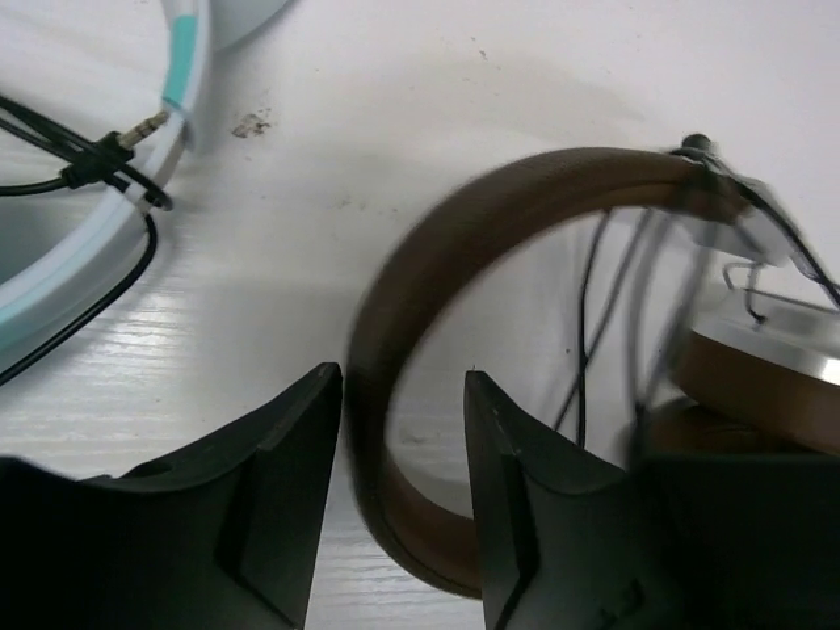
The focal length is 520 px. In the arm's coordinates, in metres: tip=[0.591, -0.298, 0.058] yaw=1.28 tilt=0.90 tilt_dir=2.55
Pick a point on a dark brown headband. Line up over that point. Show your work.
Dark brown headband: pixel (534, 193)
Where the gripper would land: (369, 364)
Gap right in the image ≈ 0.028 m
Gap up in the image ≈ 0.051 m
Image right, in the arm's axes = (cos(yaw), sin(yaw)) = (cos(1.28), sin(1.28)) = (0.287, 0.958)
Image up, in the arm's axes = (-sin(yaw), cos(yaw)) = (-0.958, 0.287)
Move = gap right * image right + gap up * image up = 0.028 * (0.287, 0.958) + 0.051 * (-0.958, 0.287) = (-0.041, 0.041) m
Target = tip + move = (0.591, -0.298) + (-0.041, 0.041) = (0.550, -0.257) m
Distance to move = sqrt((-0.041)^2 + 0.041^2) = 0.058 m
Already lined up (within 0.02 m)? 0.058 >= 0.02, so no
